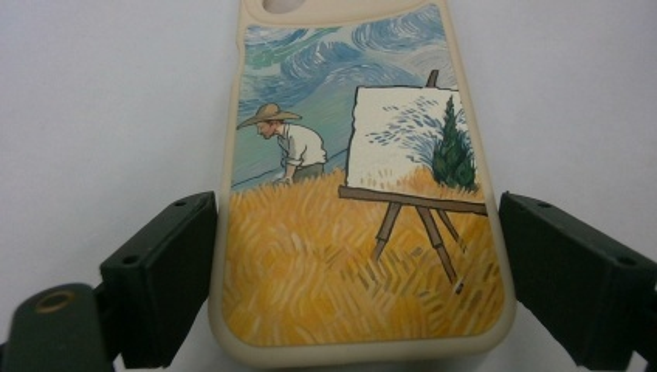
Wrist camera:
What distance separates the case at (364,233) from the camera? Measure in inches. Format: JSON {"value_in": 3.3}
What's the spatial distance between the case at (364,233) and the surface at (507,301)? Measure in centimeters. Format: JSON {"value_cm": 3.6}
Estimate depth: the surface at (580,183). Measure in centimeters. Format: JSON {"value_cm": 11.3}
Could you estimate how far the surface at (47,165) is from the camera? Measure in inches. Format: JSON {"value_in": 4.8}
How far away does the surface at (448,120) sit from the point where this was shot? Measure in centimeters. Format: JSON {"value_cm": 9.6}
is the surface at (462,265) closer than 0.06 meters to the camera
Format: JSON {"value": false}
